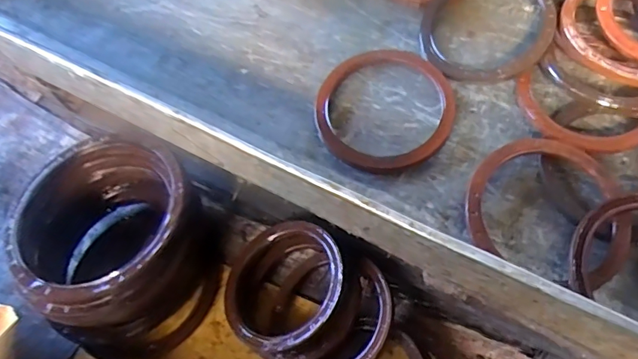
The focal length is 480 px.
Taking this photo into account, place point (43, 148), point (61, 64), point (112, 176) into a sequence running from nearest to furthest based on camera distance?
point (61, 64) < point (112, 176) < point (43, 148)

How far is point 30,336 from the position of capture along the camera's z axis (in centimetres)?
64.9

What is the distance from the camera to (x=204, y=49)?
0.599m

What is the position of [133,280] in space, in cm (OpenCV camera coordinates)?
(-17.8, 9.7, 50.7)

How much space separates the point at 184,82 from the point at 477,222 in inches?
14.56

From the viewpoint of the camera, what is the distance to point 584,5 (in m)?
0.538

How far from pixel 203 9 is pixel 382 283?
1.339ft

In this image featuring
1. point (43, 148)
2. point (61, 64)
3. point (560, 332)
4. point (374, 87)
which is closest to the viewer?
point (560, 332)

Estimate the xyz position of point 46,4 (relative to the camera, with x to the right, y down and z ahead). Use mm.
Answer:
(-352, -231, 652)

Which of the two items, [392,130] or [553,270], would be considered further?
[392,130]

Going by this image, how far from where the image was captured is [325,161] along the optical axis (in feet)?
1.690

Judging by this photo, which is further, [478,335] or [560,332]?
[478,335]

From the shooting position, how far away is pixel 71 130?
741 millimetres

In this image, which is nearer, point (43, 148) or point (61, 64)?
point (61, 64)

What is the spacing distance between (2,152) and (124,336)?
1.163 feet

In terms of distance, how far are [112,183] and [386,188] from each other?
351mm

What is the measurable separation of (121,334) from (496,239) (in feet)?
1.444

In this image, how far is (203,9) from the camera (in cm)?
62.0

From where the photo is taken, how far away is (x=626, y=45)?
464 millimetres

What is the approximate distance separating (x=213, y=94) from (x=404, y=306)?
340 mm

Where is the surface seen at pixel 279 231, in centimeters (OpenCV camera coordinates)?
(-4.5, 6.2, 60.7)

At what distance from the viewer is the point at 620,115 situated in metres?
0.490

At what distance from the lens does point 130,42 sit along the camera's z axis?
611mm
